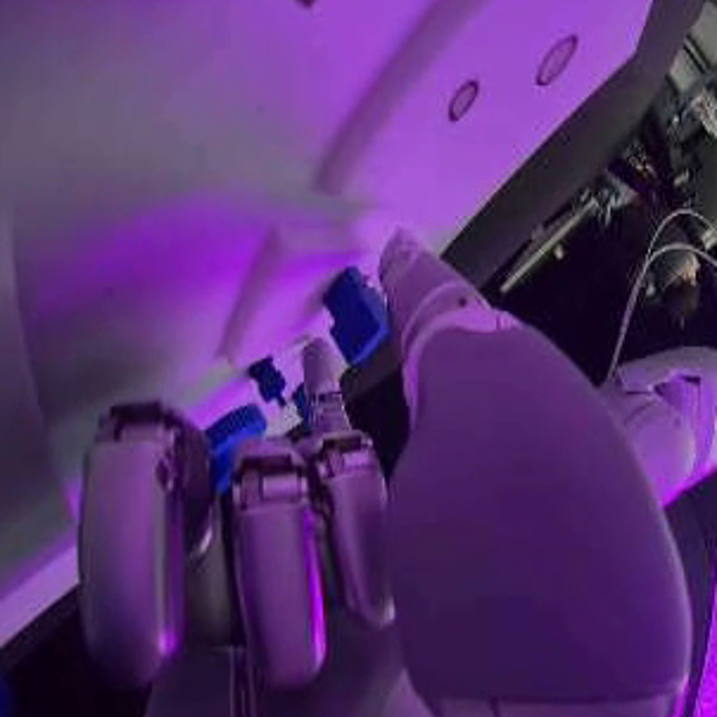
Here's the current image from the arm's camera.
* **measured distance pixel (136, 214) to pixel (183, 333) (cm):** 4.2
* **straight-line distance pixel (150, 307) to pixel (540, 81) (cm):** 14.9
* **deeper of pixel (540, 81) and pixel (136, 214):** pixel (540, 81)
